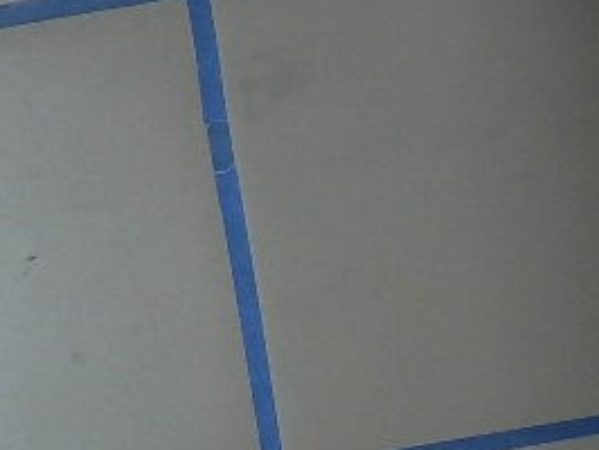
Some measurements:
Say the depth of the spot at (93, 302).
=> The depth is 0.475 meters.
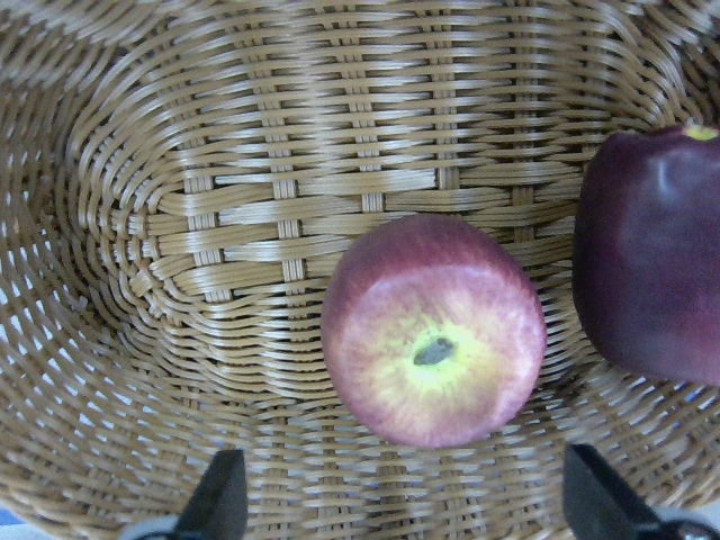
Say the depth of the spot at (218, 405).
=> The depth is 0.228 meters.
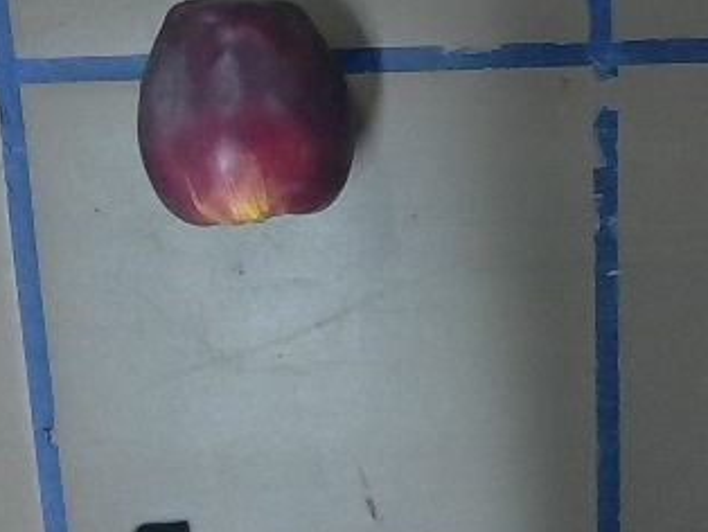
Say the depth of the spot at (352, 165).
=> The depth is 0.422 meters.
